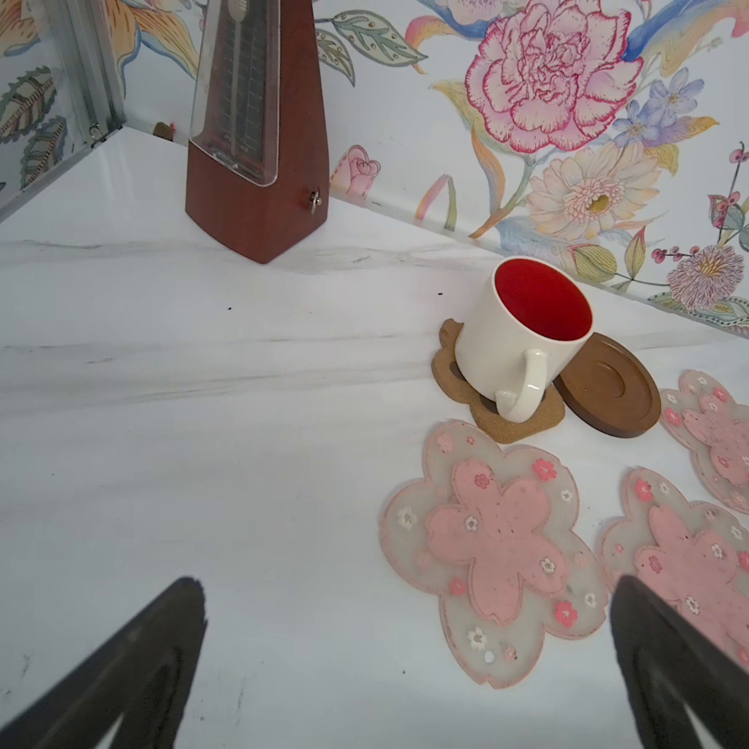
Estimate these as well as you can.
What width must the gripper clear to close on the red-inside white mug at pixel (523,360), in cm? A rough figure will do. 8 centimetres.
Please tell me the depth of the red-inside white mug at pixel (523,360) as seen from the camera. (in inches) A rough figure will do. 12 inches.
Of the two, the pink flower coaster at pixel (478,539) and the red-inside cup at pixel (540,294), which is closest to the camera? The pink flower coaster.
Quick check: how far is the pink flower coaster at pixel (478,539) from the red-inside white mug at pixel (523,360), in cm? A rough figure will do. 12 centimetres.
